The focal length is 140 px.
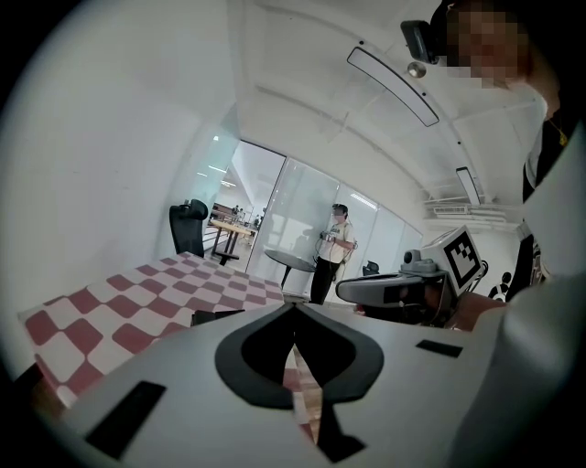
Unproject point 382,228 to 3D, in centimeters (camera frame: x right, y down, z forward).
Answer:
(203.1, -14.4, 281.1)

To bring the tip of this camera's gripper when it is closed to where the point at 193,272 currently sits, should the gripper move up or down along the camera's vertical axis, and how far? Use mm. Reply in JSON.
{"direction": "down", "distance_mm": 118}

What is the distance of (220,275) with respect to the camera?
0.619m

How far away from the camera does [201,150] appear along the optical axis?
4.140 ft

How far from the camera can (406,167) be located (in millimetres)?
2560

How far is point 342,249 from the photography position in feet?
6.644

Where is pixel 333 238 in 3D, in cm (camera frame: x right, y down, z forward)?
(62.0, 5.6, 202.1)

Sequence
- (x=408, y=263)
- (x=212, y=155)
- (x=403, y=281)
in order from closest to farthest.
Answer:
(x=403, y=281), (x=408, y=263), (x=212, y=155)

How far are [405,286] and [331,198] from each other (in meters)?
2.579

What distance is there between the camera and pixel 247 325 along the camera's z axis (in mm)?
64

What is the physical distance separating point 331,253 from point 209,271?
1745 millimetres

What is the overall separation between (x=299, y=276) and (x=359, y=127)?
10.251 ft

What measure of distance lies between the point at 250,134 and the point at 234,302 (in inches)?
102.77

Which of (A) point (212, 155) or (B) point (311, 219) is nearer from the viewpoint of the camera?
(A) point (212, 155)

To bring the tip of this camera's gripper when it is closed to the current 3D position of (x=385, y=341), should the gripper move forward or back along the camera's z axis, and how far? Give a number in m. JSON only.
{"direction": "back", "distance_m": 0.065}

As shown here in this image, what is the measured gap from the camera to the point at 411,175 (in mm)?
2699

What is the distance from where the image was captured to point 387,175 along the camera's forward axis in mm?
2668

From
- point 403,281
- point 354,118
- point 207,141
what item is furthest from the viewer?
point 354,118

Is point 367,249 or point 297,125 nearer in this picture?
point 297,125

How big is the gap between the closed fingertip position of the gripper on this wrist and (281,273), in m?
2.462

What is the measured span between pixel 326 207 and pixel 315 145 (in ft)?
3.940

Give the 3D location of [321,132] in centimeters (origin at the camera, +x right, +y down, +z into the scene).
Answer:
(57.2, -196.5, 229.9)

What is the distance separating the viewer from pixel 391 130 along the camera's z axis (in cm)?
186.2

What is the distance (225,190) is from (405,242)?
444.9 centimetres

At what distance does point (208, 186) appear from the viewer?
5.840 feet

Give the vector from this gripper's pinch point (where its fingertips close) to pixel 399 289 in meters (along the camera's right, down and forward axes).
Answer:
(0.117, 0.011, 0.022)
